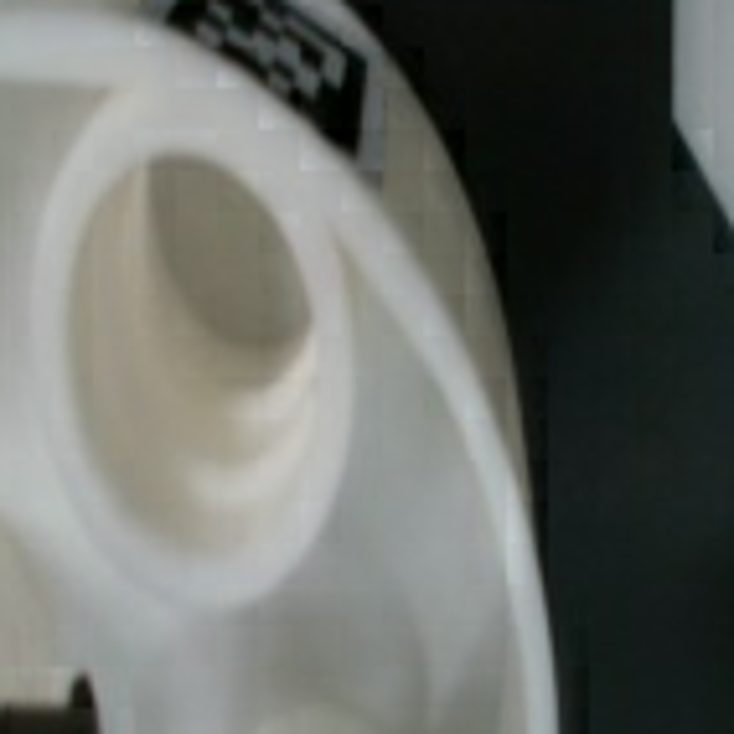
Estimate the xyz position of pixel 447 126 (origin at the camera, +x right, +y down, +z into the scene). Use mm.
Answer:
(11, -18, 106)

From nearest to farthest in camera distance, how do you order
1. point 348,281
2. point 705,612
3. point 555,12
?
point 348,281 → point 555,12 → point 705,612

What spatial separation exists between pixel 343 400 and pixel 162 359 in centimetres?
2.9

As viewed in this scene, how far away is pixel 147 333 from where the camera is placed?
0.333 feet

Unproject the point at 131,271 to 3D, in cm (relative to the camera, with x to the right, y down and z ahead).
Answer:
(-2.9, -0.7, 10.1)

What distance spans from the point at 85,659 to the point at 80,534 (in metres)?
0.011

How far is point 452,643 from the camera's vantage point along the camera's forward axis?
114 millimetres

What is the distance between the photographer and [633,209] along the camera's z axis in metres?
0.108

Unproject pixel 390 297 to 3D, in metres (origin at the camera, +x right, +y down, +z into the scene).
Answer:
(0.002, -0.004, 0.079)

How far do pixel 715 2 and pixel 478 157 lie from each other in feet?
0.103

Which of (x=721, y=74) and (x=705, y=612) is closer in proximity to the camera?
(x=721, y=74)

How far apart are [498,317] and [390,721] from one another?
0.118 ft

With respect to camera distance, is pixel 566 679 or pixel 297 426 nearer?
pixel 297 426

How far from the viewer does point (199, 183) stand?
107 millimetres

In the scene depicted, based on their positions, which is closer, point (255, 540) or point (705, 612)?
point (255, 540)

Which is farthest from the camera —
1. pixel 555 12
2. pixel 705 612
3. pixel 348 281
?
pixel 705 612

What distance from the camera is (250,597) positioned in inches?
3.62

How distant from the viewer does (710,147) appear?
0.302 feet

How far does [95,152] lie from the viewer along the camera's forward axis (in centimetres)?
8.0

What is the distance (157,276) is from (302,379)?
2.0 centimetres

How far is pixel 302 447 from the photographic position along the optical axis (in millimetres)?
93

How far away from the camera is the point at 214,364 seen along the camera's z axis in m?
0.108
